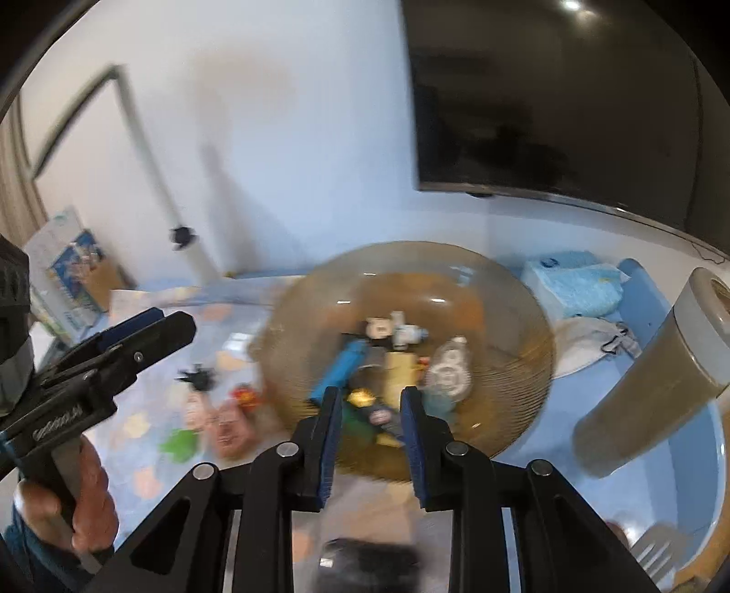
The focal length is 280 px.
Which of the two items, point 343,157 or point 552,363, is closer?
point 552,363

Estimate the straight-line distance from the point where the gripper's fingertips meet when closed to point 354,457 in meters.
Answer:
0.088

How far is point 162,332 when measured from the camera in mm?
115

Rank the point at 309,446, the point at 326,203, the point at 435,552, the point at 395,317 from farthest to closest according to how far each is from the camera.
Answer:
1. the point at 326,203
2. the point at 395,317
3. the point at 435,552
4. the point at 309,446

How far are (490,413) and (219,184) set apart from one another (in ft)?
1.504

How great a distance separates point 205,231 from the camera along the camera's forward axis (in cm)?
40.7

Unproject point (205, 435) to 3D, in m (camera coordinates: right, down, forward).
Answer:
(-0.181, 0.126, 0.257)

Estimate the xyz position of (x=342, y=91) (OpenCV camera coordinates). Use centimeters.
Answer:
(-2.9, -26.7, 24.2)

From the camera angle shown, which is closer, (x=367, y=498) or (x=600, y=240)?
(x=367, y=498)

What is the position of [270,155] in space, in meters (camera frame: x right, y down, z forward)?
(-0.130, -0.223, 0.310)

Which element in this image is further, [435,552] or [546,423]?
[546,423]

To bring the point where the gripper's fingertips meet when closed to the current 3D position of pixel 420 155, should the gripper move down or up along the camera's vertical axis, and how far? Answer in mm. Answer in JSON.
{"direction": "up", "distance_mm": 181}

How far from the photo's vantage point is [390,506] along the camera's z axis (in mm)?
195

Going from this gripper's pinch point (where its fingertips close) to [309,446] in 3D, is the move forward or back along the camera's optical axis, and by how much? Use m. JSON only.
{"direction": "back", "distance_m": 0.050}

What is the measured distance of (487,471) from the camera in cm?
6.1

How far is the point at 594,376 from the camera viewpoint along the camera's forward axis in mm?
246

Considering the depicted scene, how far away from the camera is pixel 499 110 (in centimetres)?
16.1

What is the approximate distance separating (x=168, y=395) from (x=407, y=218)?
15.89 inches

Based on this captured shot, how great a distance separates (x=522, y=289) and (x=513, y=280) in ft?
0.048

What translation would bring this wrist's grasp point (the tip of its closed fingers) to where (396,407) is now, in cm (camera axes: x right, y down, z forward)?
(2.2, 3.2, 8.9)

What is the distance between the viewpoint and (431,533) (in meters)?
0.175

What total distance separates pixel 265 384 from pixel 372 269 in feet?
0.595

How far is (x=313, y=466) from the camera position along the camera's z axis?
0.071 meters

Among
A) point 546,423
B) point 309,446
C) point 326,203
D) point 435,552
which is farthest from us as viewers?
point 326,203

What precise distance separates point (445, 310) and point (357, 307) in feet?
0.338

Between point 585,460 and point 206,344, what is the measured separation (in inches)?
18.08

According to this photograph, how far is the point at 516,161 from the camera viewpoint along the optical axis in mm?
191
